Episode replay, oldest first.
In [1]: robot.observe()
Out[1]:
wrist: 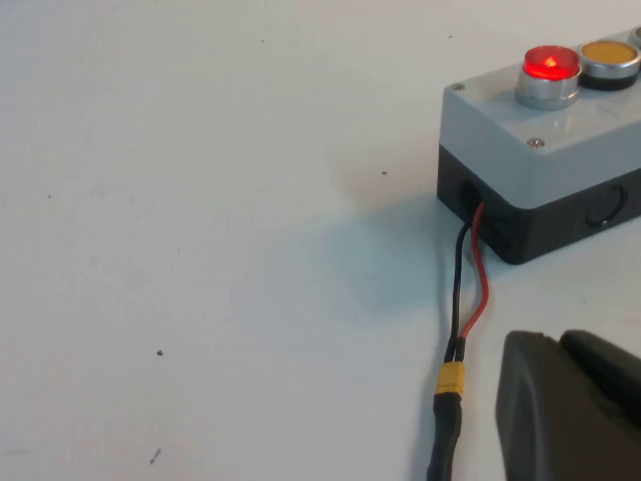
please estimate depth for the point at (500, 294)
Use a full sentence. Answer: In camera coordinates, the point at (500, 294) has a depth of 28.2 cm.
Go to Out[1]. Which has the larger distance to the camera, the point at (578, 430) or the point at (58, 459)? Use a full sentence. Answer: Between the point at (578, 430) and the point at (58, 459), the greater distance from the camera belongs to the point at (58, 459).
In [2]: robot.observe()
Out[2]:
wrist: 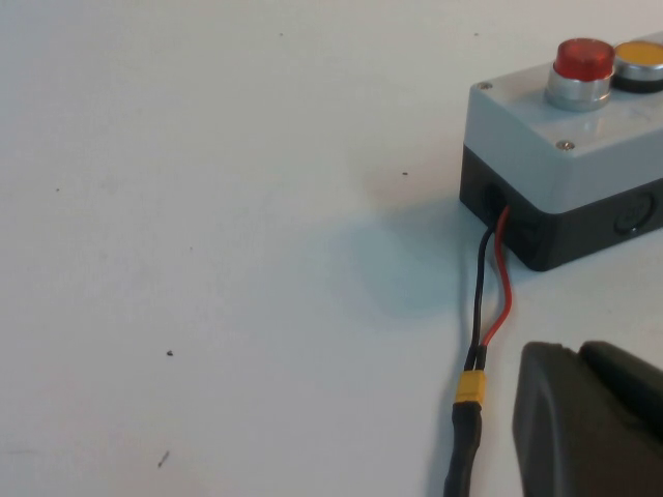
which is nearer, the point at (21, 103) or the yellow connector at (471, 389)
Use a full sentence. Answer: Between the yellow connector at (471, 389) and the point at (21, 103), the nearer to the camera turns out to be the yellow connector at (471, 389).
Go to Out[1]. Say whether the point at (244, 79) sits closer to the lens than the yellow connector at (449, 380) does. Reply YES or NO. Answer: NO
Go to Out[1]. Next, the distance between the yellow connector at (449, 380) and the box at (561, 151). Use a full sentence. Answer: The actual distance between the yellow connector at (449, 380) and the box at (561, 151) is close to 10.3 cm.
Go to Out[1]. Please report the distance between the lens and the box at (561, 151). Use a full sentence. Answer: The depth of the box at (561, 151) is 25.0 cm.
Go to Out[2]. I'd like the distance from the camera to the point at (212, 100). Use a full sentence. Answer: Seen from the camera, the point at (212, 100) lies at a depth of 44.8 cm.
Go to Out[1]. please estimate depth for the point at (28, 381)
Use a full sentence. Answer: The depth of the point at (28, 381) is 27.4 cm.
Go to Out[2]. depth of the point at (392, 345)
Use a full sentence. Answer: In camera coordinates, the point at (392, 345) has a depth of 26.9 cm.
